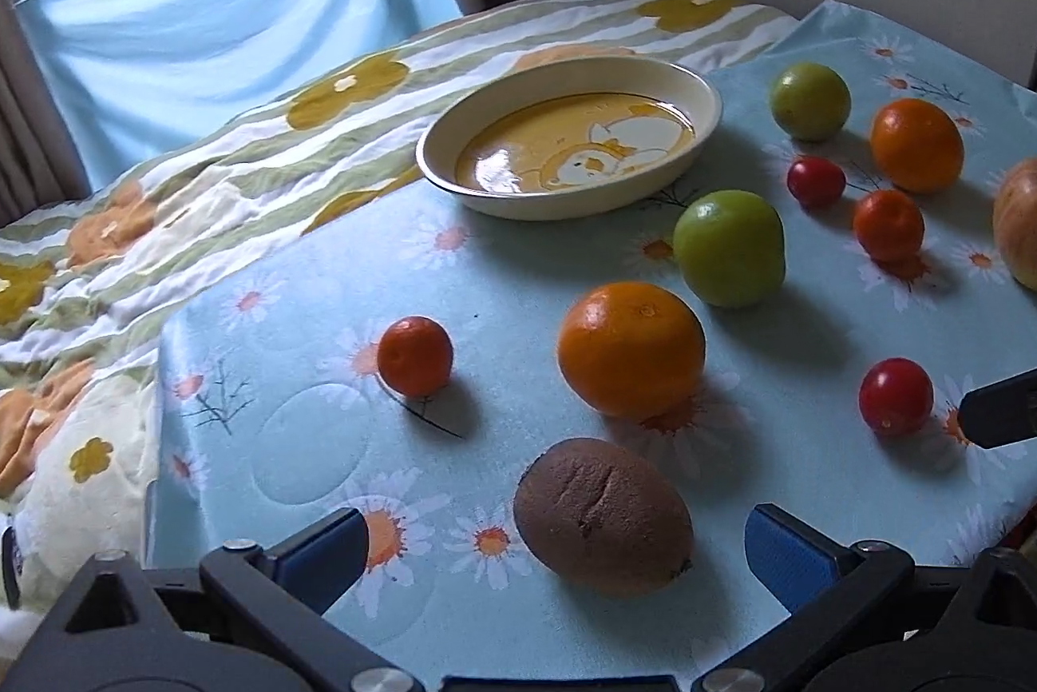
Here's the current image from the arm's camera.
Not the length, the width: how wide is the orange at column 631, row 344? Give it in cm. Answer: 5.7 cm.
What's the distance to the cream bowl at column 618, row 73 from the camera position? Give it in cm. Answer: 41.2 cm.
